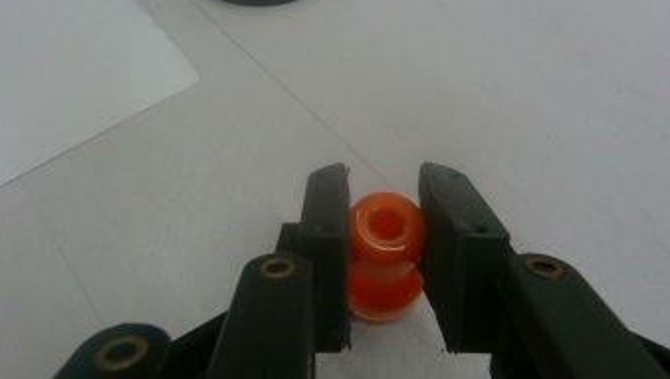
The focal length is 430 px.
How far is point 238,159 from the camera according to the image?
5.88 inches

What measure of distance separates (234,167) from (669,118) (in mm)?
167

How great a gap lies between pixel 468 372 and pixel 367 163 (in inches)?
2.81

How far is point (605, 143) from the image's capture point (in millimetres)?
156

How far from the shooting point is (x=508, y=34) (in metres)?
0.186

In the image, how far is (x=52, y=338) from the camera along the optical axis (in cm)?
11.9

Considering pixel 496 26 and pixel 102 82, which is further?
pixel 496 26

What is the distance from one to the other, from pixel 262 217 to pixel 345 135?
0.043 meters

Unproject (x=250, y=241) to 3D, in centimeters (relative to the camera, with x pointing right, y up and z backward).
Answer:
(-2.6, -1.6, -13.4)

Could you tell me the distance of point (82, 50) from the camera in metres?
0.175

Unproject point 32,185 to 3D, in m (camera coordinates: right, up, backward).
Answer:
(-0.099, 0.001, -0.143)

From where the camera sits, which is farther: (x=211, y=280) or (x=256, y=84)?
(x=256, y=84)

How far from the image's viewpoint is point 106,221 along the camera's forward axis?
13.7cm

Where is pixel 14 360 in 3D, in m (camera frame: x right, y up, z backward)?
(-0.084, -0.045, -0.116)

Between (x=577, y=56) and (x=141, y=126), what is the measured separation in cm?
17.9

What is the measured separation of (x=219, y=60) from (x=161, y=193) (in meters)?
0.063

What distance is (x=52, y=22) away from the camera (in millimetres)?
183

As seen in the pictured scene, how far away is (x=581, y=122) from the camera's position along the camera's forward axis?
16.1 cm

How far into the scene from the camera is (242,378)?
0.049 metres

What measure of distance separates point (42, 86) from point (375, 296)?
153mm

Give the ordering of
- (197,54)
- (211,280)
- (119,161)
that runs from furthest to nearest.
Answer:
(197,54), (119,161), (211,280)

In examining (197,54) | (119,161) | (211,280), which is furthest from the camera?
(197,54)

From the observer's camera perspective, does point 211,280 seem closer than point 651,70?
Yes
